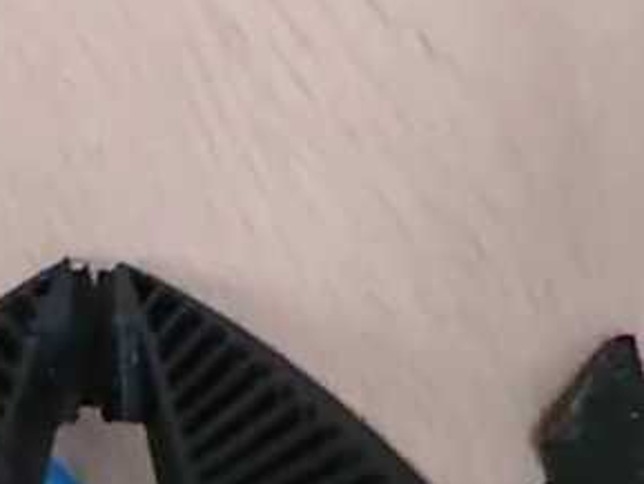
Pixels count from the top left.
camera-to-spot at pixel (x=101, y=210) distance:
5.0 inches
depth to the spot at pixel (x=161, y=204):
5.1 inches
distance the spot at pixel (x=547, y=83) to the spot at pixel (x=161, y=204):
2.2 inches
